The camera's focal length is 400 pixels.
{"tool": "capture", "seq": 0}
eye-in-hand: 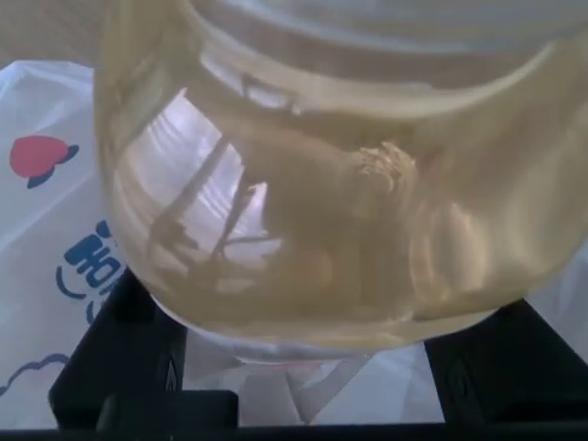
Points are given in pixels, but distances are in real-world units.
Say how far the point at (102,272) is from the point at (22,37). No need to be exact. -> Roughly 20 centimetres in a straight line.
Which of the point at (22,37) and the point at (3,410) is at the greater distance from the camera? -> The point at (22,37) is deeper.
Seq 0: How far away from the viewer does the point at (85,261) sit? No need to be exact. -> Estimated at 17 centimetres.
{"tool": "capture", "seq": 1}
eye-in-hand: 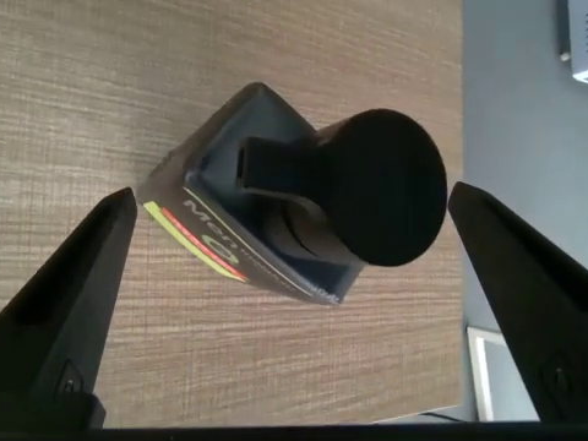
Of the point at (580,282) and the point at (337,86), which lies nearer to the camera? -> It looks like the point at (580,282) is nearer.
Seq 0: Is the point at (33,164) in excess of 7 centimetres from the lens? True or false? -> true
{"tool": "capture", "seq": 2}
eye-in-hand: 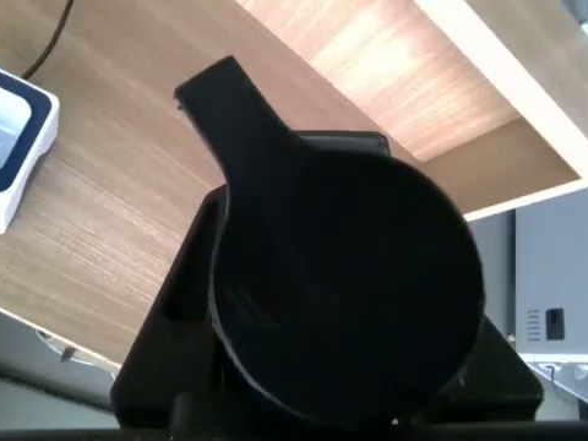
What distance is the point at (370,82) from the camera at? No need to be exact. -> Roughly 53 centimetres from the viewpoint.
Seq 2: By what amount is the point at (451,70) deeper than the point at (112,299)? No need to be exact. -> The gap is 14 centimetres.
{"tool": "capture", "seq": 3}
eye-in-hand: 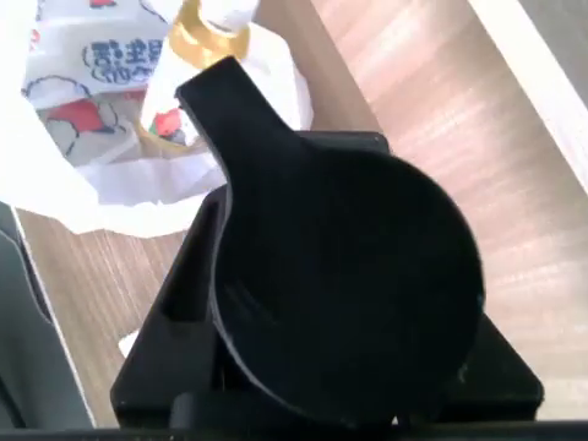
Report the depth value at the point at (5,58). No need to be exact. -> The camera is 27 centimetres from the point at (5,58).
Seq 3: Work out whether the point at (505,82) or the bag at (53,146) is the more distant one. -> The farther one is the point at (505,82).
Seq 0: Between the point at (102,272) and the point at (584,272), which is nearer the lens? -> The nearer one is the point at (102,272).
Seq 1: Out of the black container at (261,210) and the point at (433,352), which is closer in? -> Looks like the black container at (261,210).
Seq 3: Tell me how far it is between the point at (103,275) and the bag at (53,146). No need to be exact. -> I'd say 12 centimetres.
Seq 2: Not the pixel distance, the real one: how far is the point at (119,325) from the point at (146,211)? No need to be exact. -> Best guess: 12 centimetres.
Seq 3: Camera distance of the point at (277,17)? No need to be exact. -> Depth: 56 centimetres.
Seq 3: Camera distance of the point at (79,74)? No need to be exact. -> Its depth is about 36 centimetres.
